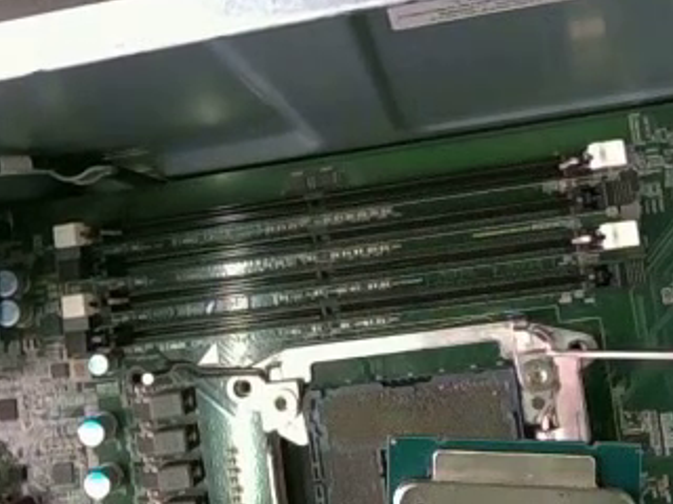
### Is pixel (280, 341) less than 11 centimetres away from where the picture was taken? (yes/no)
no

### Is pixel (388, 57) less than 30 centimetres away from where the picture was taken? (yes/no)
yes

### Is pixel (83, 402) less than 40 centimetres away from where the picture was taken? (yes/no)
yes

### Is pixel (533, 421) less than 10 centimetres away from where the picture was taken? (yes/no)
no

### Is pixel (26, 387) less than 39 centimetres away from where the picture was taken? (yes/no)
yes

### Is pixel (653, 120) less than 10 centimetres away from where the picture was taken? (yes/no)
no

